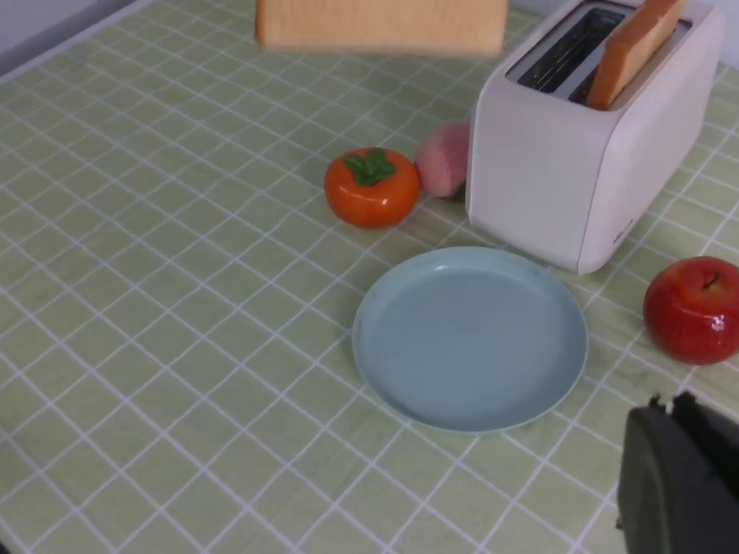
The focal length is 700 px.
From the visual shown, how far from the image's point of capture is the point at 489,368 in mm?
556

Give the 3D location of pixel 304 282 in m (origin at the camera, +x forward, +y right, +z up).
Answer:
(0.642, -0.060, -0.005)

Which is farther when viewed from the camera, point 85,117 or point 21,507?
point 85,117

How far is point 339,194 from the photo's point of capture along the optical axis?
645 millimetres

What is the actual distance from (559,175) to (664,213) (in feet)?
0.628

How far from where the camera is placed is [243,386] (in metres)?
0.571

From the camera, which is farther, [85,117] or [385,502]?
[85,117]

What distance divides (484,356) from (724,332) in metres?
0.177

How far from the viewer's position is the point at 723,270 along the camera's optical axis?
1.670 feet

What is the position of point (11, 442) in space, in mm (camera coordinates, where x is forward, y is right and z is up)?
(560, -281, -130)

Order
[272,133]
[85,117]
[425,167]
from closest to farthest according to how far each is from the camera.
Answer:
1. [425,167]
2. [272,133]
3. [85,117]

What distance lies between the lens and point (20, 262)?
0.699 meters

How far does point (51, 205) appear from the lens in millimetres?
756

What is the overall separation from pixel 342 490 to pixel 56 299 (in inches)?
13.35

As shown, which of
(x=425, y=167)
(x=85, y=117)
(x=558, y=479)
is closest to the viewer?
(x=558, y=479)

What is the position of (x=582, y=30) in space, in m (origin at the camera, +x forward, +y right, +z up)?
(0.567, 0.173, 0.200)

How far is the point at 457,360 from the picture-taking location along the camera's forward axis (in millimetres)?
563

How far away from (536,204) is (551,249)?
0.046 metres

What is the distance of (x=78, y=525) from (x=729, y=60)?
809 millimetres

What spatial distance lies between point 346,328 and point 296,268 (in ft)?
0.291

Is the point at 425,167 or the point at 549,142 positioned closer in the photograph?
the point at 549,142

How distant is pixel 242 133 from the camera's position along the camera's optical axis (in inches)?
31.81

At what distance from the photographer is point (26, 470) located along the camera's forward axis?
1.777ft
